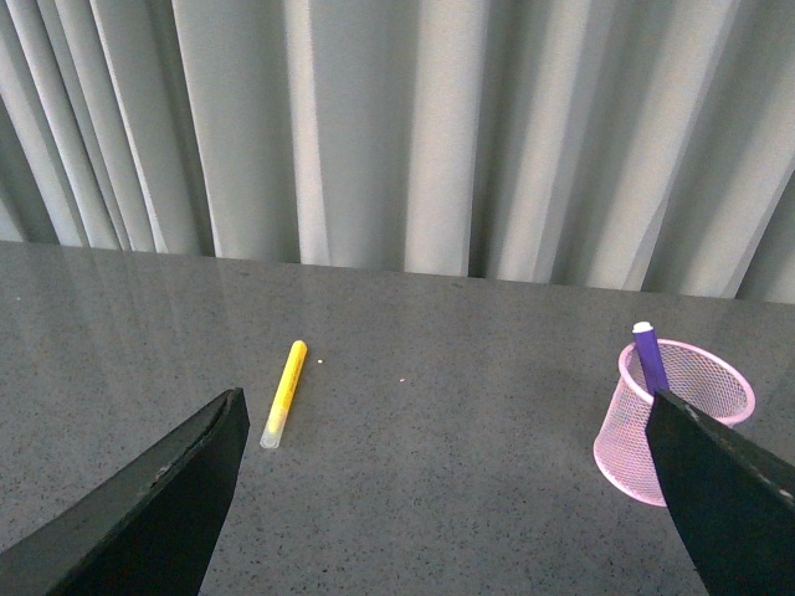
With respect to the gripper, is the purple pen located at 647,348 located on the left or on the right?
right

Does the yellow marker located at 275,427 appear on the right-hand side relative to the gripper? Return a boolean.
false

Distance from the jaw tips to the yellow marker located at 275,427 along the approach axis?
9.1 in

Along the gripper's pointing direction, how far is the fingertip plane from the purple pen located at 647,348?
9.0 in

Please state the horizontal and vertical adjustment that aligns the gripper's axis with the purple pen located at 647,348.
7.1 in to the right, 5.7 in down

